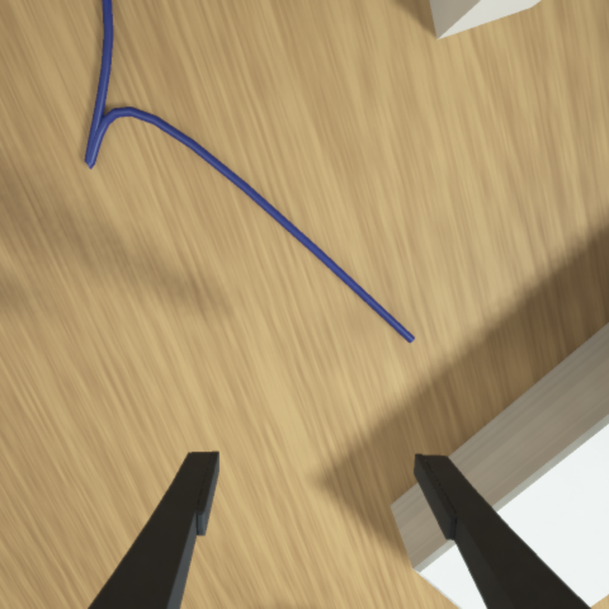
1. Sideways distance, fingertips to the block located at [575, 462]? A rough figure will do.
82 mm to the right, more or less.
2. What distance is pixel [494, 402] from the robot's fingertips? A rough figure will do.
92 mm.
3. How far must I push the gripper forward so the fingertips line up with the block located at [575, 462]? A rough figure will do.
Something like 23 mm.
